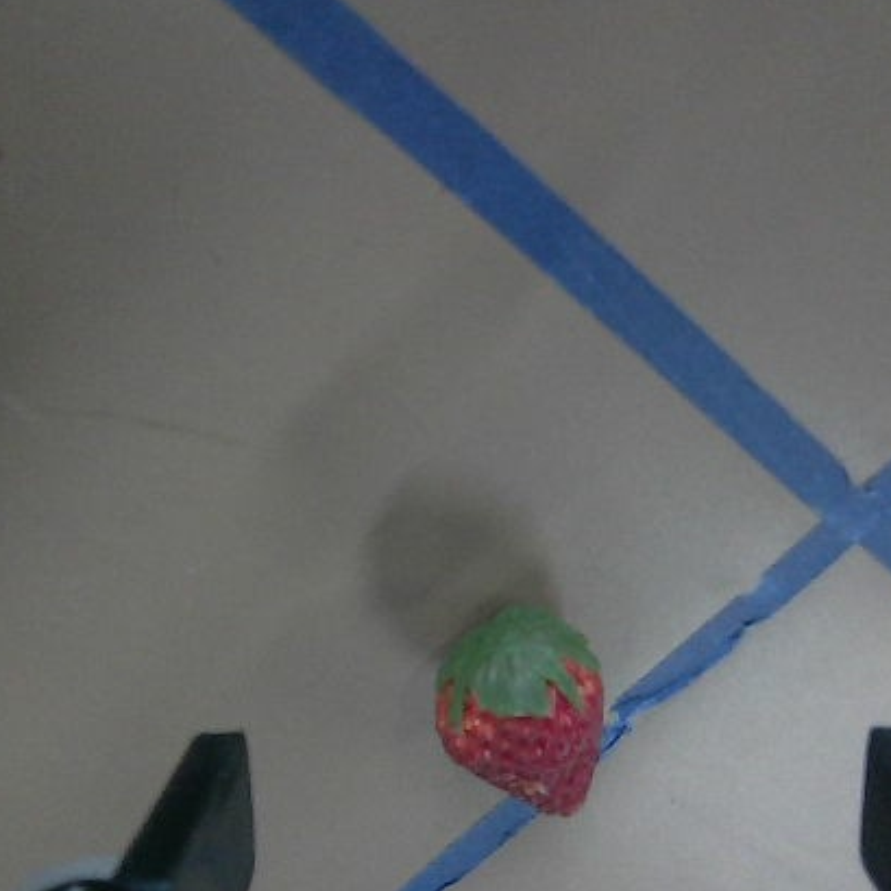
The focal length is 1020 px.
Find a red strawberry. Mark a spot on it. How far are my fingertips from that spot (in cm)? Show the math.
Where the fingertips would meet: pixel (552, 756), depth ≈ 15.9 cm
Red strawberry: pixel (517, 685), depth ≈ 17.2 cm
Ahead = object depth - fingertip depth = 17.2 - 15.9 = 1.3 cm
Right of the fingertips ≈ -0.5 cm
Down from the fingertips ≈ -0.9 cm
Total distance = √(ahead² + right² + down²) = √(1.3² + (-0.5)² + (-0.9)²) = 1.7 cm
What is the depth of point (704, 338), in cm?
16.9
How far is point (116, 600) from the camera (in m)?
0.18
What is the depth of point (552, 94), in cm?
14.6
